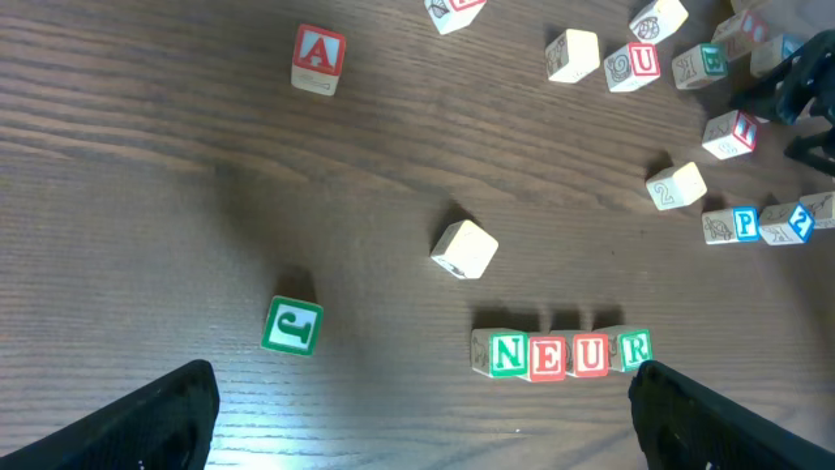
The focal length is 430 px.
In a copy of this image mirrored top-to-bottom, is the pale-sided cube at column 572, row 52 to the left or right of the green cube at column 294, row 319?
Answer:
Right
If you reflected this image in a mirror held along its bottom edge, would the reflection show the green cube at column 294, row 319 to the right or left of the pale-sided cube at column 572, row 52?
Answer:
Left
